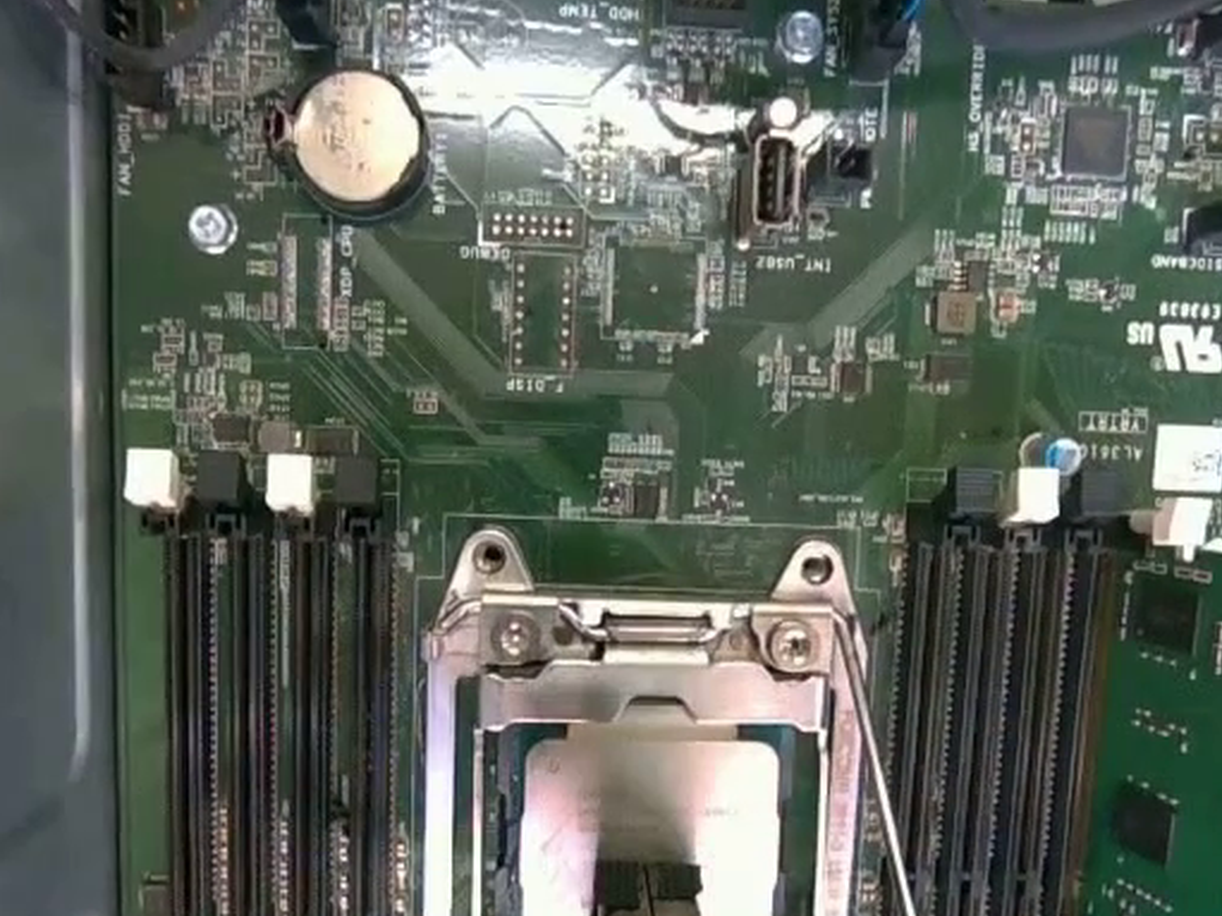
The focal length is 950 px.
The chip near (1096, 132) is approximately 11 millimetres in width.
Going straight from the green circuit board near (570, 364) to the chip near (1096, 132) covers 98 millimetres.
